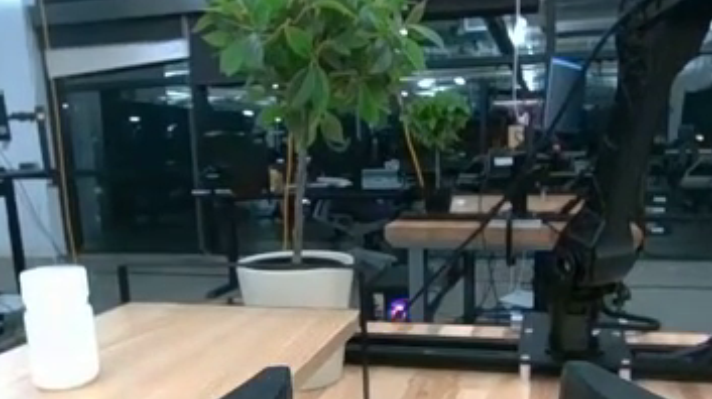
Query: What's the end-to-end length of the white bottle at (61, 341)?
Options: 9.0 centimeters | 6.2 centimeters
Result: 6.2 centimeters
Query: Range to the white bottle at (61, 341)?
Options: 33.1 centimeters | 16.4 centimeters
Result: 33.1 centimeters
